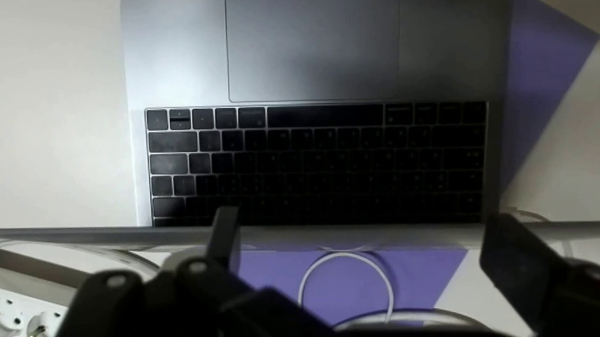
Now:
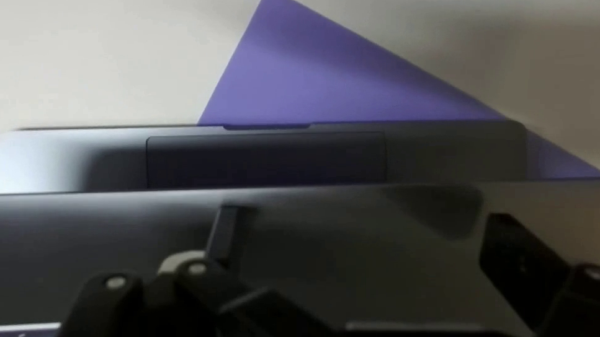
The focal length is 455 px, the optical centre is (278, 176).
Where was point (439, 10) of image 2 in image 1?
out of view
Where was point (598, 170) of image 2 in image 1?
[569, 17]
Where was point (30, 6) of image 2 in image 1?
out of view
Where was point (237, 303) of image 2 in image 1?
on the gripper
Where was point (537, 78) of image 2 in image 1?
out of view
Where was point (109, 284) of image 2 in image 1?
on the gripper
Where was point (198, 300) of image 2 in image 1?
on the gripper
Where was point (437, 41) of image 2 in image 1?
out of view
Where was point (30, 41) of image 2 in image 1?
out of view
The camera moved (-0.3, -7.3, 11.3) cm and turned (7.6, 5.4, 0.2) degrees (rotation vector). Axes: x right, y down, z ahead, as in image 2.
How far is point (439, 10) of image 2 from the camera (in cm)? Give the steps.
Match in image 1: out of view, so can't triangulate
Estimated depth ≈ 27.1 cm
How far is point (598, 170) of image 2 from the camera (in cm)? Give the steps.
Match in image 1: (569, 17)
Lens distortion: small
Corrected for the turn = (569, 17) rotated by (-7.6, -5.4, -0.2) degrees = (503, 88)
Shift in x = 503 − 598 = -95 px
Pixels from centre = 503 − 278 = 225 px
Depth = (focal length × move right − pixels from centre × move ahead) / shift = (455 × (-0.3) − 225 × 11.3) / (-95) = (-136.5 − 2542.5) / (-95) = -2679 / (-95) = 28.2 cm
